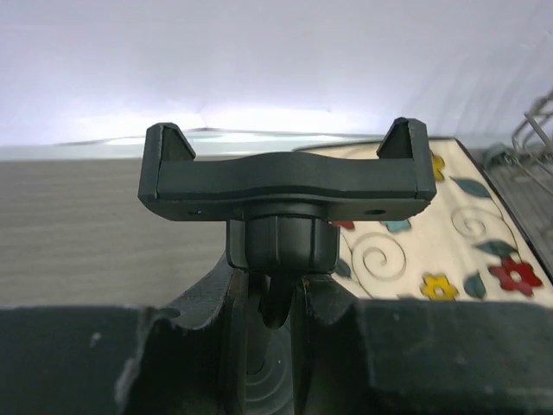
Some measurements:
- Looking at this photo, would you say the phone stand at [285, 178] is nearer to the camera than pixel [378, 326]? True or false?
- False
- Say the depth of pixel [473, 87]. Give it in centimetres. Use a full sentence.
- The z-distance from the camera to pixel [473, 87] is 41.0 cm.
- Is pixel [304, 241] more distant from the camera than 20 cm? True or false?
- False
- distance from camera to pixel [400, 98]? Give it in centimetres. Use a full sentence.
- Pixel [400, 98] sits 40.7 cm from the camera.
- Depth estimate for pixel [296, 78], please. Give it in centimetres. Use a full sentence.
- Measured from the camera, pixel [296, 78] is 36.3 cm away.
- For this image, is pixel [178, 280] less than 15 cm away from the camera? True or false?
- False
